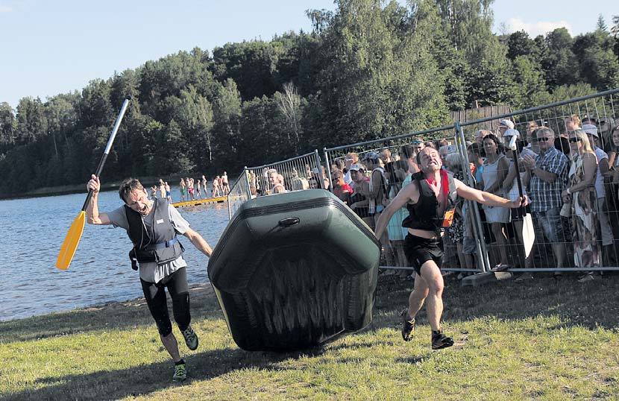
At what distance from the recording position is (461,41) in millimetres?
77500

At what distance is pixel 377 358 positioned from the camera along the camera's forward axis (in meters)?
6.00

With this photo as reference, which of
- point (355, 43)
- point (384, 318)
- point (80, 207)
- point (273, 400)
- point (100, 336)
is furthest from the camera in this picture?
point (80, 207)

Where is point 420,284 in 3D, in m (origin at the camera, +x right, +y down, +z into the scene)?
(1.02, 0.77, 6.10)

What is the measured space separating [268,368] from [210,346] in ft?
4.63

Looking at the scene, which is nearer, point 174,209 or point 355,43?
point 174,209

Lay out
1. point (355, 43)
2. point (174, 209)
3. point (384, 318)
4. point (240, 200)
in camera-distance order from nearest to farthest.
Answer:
point (174, 209)
point (384, 318)
point (240, 200)
point (355, 43)

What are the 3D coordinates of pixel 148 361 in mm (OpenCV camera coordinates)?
(-1744, 1736, 7168)

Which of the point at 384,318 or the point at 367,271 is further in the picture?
the point at 384,318

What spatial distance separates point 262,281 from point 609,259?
4304 millimetres

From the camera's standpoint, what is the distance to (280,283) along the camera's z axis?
571cm

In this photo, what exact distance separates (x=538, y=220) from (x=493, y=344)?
9.01ft

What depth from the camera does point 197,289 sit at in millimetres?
12898

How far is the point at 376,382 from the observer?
211 inches

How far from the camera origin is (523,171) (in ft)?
27.5

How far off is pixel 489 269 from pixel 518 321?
2.20 meters

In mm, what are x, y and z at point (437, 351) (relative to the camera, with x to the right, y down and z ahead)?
(1146, 1354, 5949)

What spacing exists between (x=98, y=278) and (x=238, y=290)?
526 inches

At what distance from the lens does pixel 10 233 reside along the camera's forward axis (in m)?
41.9

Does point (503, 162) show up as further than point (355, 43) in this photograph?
No

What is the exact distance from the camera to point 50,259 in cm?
2472

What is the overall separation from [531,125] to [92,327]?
6.85 m

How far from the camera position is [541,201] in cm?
805
